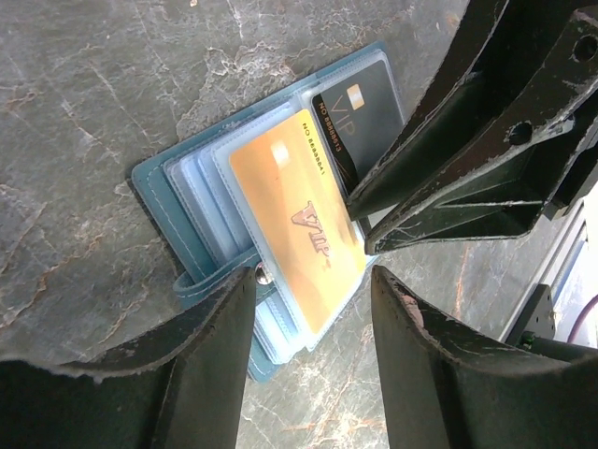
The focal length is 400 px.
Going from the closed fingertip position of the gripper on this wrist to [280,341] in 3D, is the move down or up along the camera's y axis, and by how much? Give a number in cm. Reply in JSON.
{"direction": "down", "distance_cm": 3.0}

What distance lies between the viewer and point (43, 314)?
12.3cm

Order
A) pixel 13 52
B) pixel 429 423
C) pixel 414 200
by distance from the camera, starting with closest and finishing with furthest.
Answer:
pixel 429 423 < pixel 13 52 < pixel 414 200

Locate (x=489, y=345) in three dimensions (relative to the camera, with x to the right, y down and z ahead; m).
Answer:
(0.037, 0.023, 0.076)

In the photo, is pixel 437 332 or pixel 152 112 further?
pixel 152 112

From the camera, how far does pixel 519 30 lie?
0.159 m

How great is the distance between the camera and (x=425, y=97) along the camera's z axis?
0.598 feet

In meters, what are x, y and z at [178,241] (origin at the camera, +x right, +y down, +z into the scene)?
(-0.043, 0.006, 0.146)

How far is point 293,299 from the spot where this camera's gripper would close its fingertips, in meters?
0.020

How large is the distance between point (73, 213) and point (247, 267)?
57 millimetres

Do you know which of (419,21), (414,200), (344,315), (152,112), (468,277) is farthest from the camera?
(468,277)

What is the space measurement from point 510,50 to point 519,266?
28.1 cm

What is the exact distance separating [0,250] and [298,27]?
0.148 meters

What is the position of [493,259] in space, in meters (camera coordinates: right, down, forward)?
(0.170, 0.031, 0.344)

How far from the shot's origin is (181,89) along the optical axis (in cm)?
15.1

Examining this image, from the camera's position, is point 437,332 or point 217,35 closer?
point 437,332

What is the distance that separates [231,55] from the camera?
0.164 meters

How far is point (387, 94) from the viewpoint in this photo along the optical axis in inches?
8.69

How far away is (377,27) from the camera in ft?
0.749

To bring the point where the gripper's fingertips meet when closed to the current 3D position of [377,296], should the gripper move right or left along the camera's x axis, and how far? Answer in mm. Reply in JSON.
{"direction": "right", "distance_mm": 20}

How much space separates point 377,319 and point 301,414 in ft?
0.314

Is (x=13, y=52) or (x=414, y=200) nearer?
(x=13, y=52)

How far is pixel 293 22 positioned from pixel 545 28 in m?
0.105

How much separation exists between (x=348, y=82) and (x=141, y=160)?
0.110m

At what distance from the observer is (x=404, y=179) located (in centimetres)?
19.4

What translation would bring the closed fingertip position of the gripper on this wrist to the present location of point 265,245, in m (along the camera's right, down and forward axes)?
(-0.017, -0.011, 0.005)

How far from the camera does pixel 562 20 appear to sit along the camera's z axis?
0.143 m
